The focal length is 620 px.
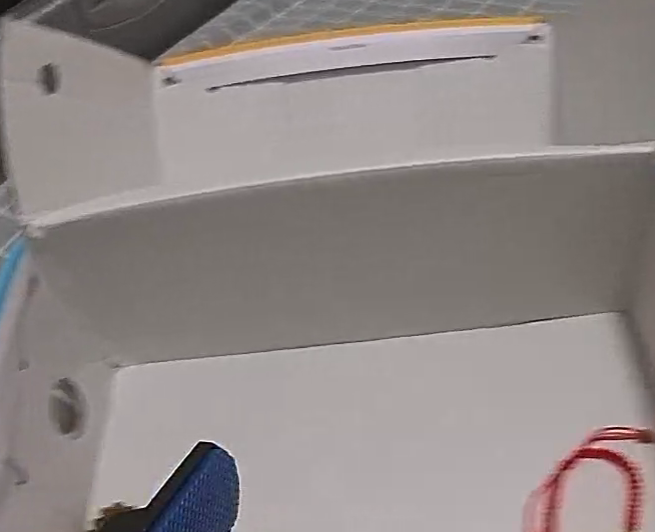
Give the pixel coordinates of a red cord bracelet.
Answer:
[588, 525]

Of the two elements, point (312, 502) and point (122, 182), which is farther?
point (122, 182)

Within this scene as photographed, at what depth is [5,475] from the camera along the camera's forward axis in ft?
0.827

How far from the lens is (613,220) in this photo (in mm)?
291

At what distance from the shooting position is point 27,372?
11.41 inches

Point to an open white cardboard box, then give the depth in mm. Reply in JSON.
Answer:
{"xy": [339, 246], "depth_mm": 311}

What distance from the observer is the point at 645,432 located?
28.0cm

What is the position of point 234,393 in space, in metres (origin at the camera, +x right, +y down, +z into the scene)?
(-0.056, 0.074, 0.356)

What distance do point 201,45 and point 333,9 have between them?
18.3 centimetres

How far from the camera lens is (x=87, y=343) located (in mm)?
356

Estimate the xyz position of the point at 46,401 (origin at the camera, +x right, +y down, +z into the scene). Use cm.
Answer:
(-15.6, 7.0, 30.4)

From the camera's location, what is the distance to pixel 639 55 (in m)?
0.287

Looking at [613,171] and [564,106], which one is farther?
[564,106]

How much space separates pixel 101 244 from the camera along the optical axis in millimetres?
313

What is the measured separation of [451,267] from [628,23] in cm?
17.4

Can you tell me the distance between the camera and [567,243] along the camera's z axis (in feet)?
0.996

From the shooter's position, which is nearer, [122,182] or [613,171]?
[613,171]

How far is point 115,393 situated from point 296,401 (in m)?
0.122

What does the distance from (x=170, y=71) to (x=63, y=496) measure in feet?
1.175
